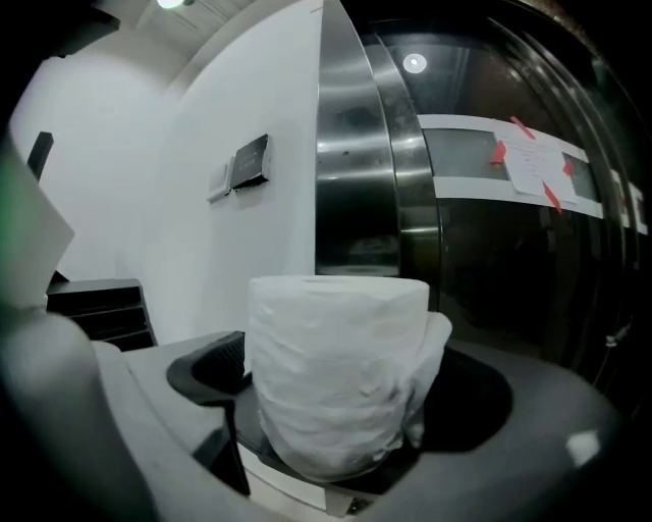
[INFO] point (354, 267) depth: 5.1 in.
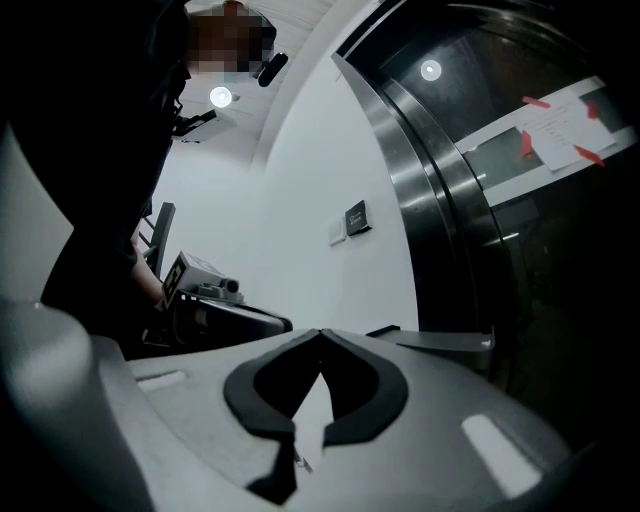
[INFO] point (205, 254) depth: 76.7 in.
